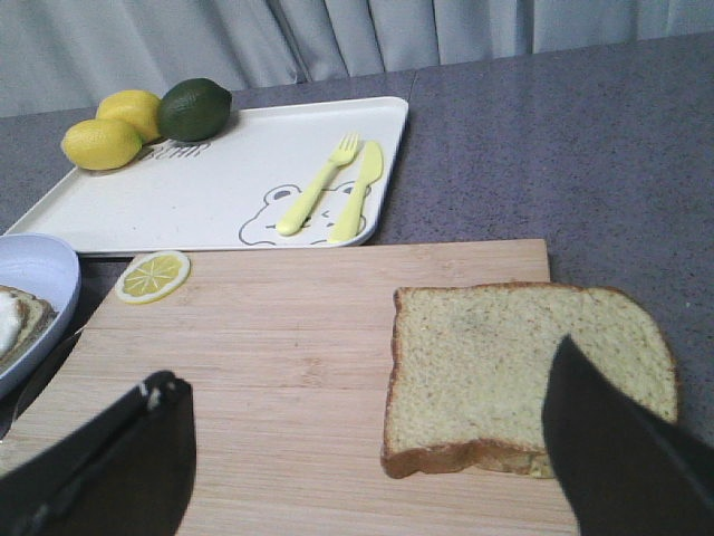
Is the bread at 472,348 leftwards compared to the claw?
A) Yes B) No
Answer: B
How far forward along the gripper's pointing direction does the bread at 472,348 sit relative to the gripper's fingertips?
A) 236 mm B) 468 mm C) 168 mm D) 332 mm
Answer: C
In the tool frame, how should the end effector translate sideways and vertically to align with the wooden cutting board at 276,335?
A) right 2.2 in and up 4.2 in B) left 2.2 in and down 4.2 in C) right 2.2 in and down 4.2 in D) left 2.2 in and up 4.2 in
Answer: B
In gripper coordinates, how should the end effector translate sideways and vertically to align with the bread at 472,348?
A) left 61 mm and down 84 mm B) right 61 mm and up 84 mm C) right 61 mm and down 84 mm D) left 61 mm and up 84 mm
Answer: C
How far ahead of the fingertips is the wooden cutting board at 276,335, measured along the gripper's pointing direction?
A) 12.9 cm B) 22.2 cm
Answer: B
